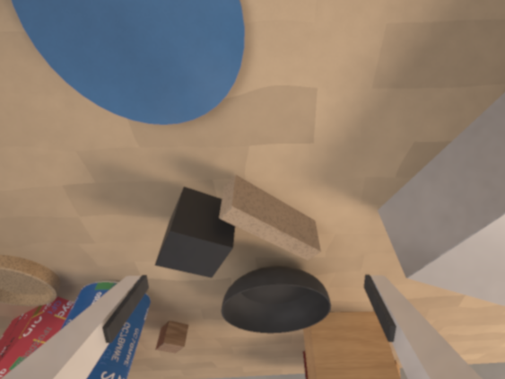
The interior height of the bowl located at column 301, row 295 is 2.5 cm.
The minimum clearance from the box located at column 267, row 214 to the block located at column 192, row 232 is 0.9 cm.
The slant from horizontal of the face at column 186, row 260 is 0 degrees.
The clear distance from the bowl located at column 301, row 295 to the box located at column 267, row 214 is 3.2 cm.
